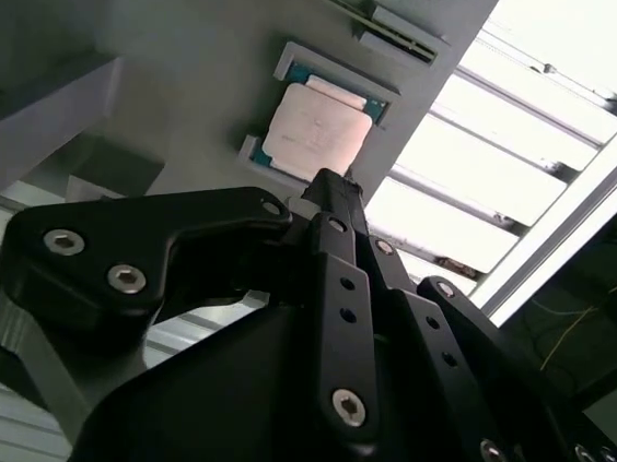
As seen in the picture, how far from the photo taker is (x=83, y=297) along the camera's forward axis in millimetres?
65

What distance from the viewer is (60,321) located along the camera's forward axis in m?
0.07

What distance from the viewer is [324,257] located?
3.92 inches

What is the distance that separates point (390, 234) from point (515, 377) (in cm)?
16.7

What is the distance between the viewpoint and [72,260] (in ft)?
0.23

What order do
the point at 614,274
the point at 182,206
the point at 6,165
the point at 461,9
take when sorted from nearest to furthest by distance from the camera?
1. the point at 182,206
2. the point at 6,165
3. the point at 461,9
4. the point at 614,274

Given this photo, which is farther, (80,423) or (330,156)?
(330,156)

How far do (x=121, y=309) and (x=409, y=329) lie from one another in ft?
0.18

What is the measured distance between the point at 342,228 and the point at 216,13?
4.97 inches

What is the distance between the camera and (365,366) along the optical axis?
0.07m

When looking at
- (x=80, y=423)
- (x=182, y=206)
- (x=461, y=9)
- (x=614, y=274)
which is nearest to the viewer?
(x=80, y=423)

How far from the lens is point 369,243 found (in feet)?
0.41

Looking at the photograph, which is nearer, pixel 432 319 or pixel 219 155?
pixel 432 319

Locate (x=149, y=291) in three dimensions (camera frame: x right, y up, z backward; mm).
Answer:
(-26, -10, -71)

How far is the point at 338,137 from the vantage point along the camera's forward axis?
203 mm

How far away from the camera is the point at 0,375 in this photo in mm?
79

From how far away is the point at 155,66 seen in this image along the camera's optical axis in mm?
201

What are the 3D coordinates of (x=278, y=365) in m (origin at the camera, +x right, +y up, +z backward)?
(-0.005, -0.023, -0.075)

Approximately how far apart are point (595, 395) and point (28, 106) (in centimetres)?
193.8

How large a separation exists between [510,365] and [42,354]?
3.62 inches

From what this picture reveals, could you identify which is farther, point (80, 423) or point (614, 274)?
point (614, 274)

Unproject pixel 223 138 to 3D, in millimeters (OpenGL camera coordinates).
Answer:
(-43, 48, -220)

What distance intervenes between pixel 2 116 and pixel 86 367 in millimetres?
105
